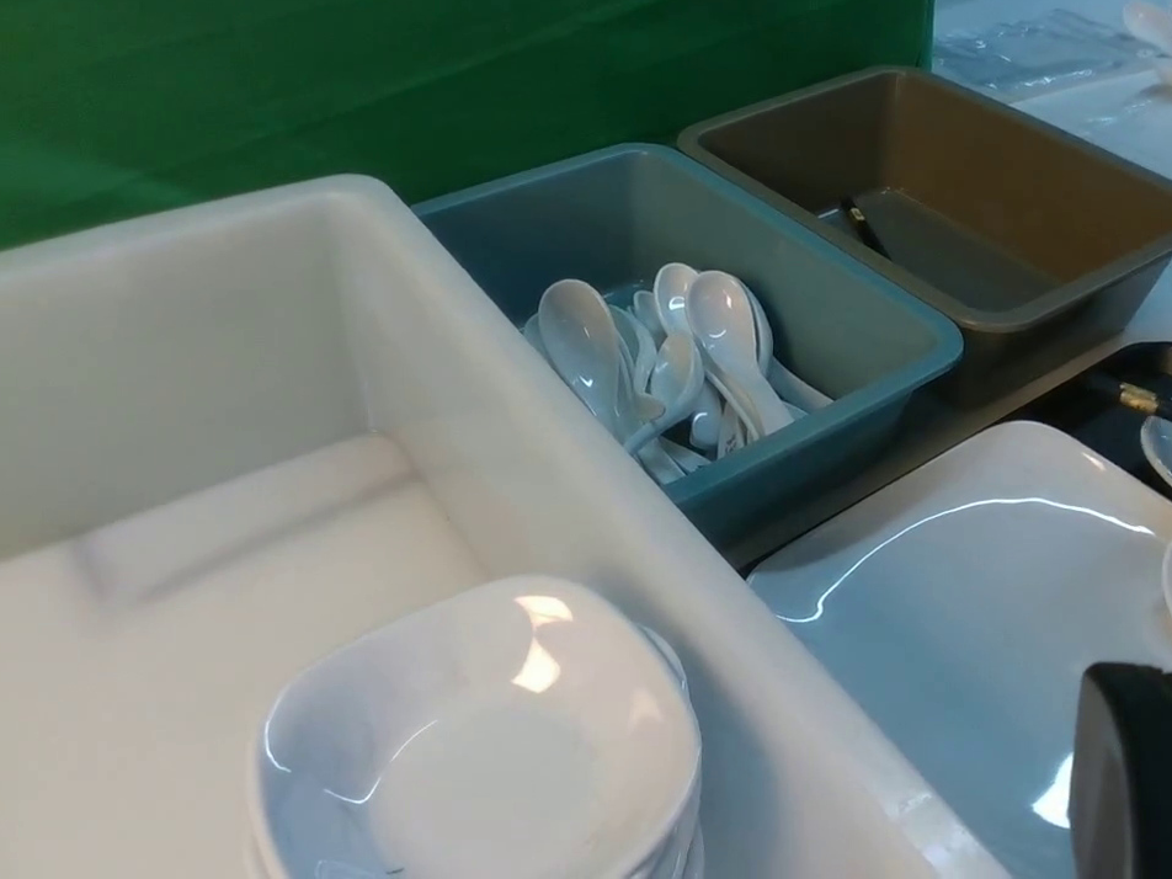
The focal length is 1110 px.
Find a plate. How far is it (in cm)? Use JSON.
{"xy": [477, 747], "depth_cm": 35.5}
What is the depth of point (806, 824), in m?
0.347
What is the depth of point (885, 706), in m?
0.511
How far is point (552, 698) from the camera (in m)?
0.362
